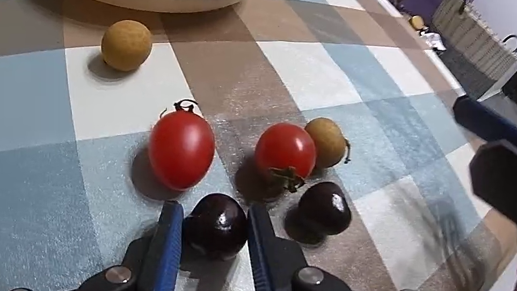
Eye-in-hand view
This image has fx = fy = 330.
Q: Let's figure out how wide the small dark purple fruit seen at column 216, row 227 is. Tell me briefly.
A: Around 1.0 inches, I'd say.
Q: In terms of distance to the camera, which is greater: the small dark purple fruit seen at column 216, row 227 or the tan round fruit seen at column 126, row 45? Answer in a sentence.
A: The tan round fruit is the more distant one.
